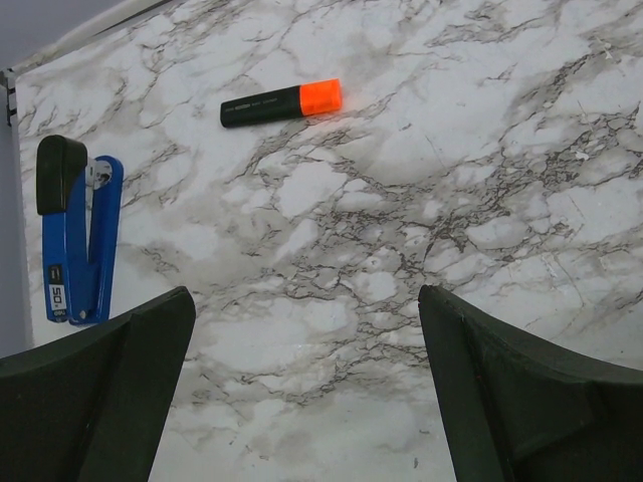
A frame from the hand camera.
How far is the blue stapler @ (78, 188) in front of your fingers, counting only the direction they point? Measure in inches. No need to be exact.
6 inches

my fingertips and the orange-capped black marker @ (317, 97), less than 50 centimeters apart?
Yes

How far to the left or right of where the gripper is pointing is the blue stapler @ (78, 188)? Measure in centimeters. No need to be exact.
Left 19 centimeters

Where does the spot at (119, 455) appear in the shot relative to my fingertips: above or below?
Below

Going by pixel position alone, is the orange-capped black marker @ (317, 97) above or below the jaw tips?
Above

